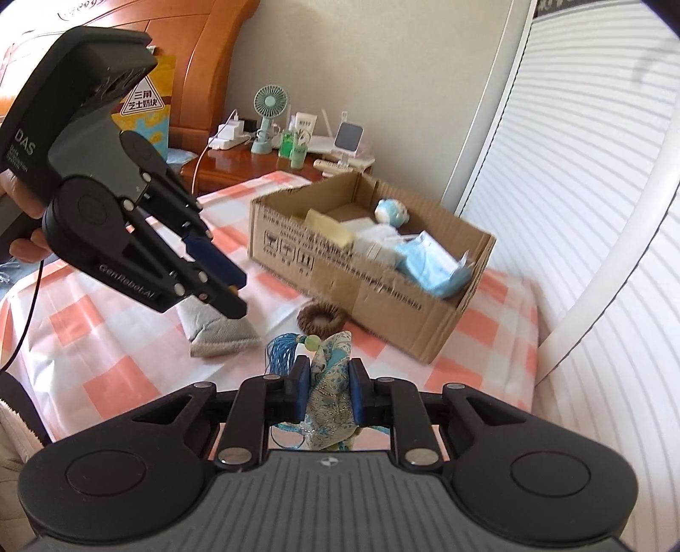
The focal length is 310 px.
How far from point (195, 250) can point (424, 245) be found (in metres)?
0.286

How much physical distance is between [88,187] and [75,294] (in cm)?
24.4

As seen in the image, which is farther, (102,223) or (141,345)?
(141,345)

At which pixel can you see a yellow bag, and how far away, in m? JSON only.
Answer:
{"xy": [147, 115], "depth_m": 0.623}

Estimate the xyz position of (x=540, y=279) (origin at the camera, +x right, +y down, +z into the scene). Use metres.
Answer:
(0.384, -0.023, 0.486)

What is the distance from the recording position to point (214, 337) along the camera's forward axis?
0.270 metres

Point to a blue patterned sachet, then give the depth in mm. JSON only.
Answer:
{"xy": [330, 395], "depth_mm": 125}

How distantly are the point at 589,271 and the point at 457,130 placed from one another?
0.749 metres

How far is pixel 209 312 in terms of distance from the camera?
0.950 feet

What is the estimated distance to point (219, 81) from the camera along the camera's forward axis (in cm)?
76.5

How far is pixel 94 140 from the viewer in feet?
0.408

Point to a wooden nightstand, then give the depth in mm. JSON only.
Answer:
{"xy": [238, 164], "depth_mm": 775}

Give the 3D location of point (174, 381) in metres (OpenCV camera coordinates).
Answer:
(-0.132, 0.076, 0.239)

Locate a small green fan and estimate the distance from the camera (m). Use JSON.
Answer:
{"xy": [267, 115], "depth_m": 0.805}

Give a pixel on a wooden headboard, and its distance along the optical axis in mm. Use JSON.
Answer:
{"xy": [204, 64], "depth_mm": 710}

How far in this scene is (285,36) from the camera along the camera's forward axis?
0.785m

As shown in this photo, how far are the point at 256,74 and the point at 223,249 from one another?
84.7 cm

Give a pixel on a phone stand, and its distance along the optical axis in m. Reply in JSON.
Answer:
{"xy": [349, 138], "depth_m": 0.781}

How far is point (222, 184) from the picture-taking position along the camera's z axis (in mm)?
719

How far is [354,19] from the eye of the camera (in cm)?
72.6

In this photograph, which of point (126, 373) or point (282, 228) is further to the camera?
point (282, 228)

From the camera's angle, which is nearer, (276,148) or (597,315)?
(597,315)

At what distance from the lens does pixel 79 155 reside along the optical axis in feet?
0.363
